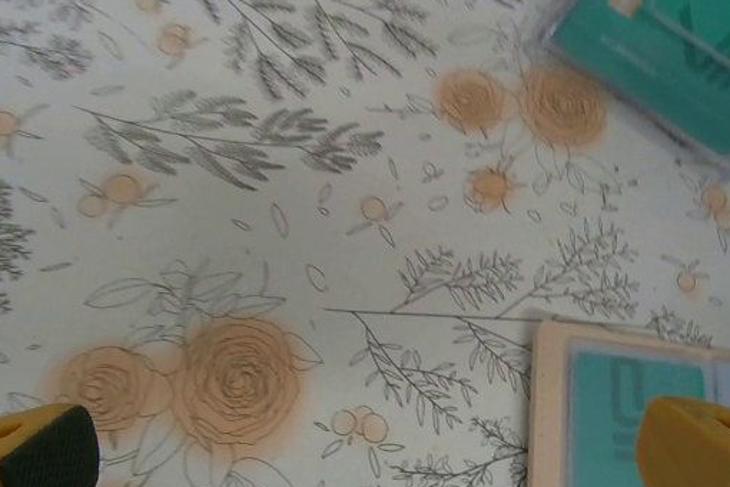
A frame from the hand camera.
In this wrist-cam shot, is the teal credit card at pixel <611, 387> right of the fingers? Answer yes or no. Yes.
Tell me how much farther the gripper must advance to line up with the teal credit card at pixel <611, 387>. About 8.9 cm.
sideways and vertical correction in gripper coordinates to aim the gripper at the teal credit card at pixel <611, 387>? 9.1 cm right, then 7.0 cm down.
